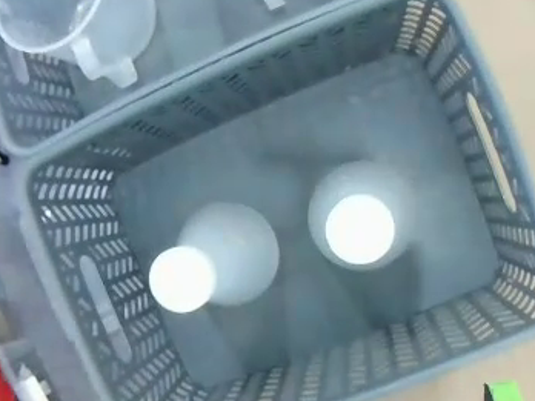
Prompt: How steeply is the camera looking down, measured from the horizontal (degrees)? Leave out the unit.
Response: 80

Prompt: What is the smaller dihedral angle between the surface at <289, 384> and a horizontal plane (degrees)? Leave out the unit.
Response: 88

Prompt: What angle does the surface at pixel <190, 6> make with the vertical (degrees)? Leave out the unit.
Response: 89

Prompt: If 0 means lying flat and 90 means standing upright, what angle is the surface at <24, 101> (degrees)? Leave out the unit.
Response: 88

